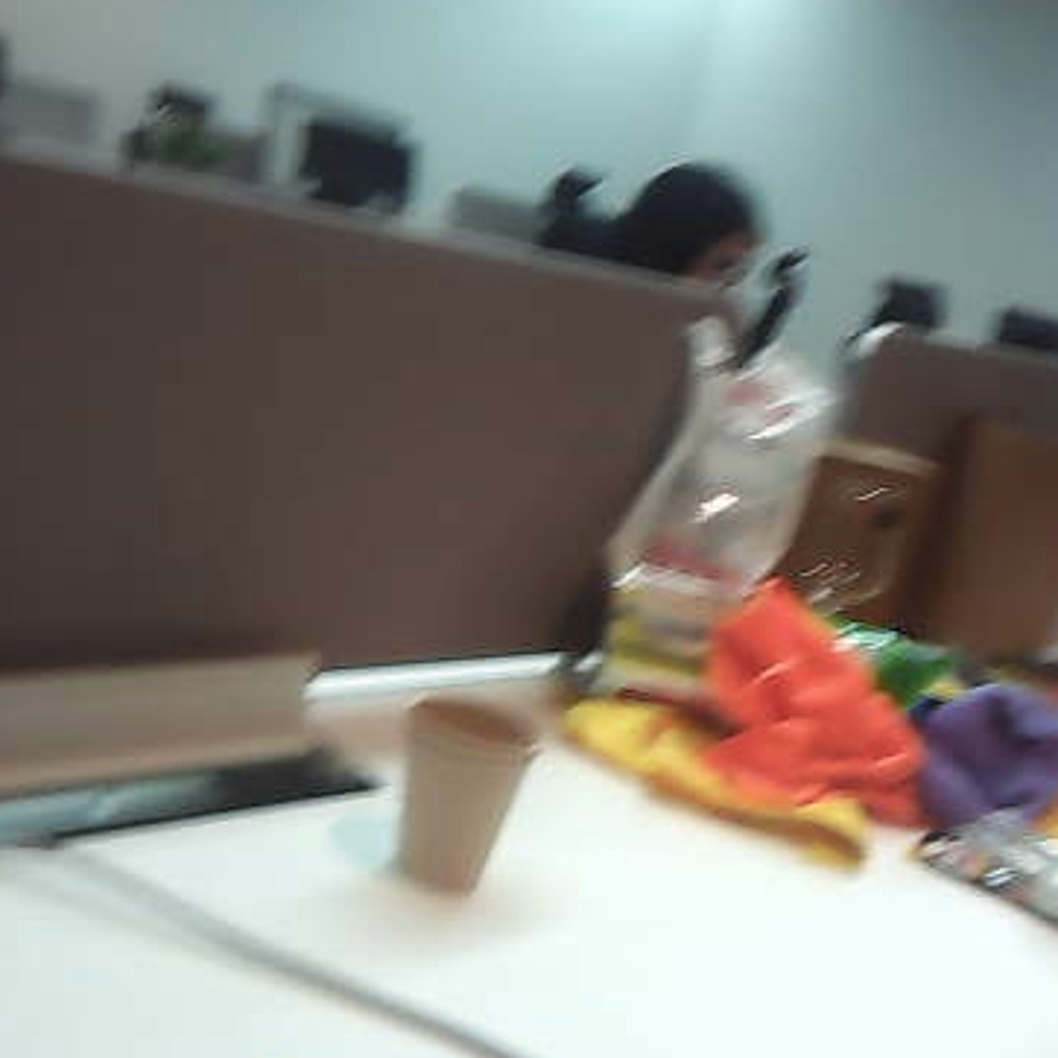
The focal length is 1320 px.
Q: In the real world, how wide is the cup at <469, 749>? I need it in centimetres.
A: Approximately 6 cm.
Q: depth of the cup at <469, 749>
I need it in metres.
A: The depth is 0.72 m.
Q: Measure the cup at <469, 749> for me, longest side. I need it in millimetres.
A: Probably 110 mm.
